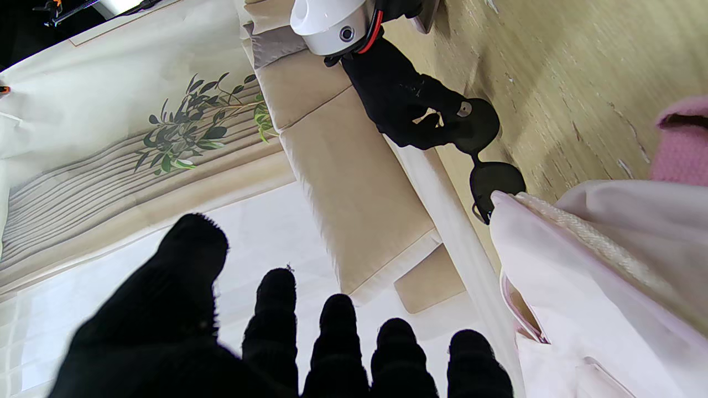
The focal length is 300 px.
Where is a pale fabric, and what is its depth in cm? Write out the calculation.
Location: (431, 282)
Edge pixels: (398, 295), (454, 267)
Apparent size = sqrt((454 - 398)^2 + (295 - 267)^2) = 63 px
Real size: about 11.4 cm
Distance = focal length * real size / apparent size = 300 * 11.4 / 63 = 54.3 cm
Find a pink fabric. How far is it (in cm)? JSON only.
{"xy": [679, 165], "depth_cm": 14.5}
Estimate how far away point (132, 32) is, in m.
0.821
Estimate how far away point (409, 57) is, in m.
0.566
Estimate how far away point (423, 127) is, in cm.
34.1
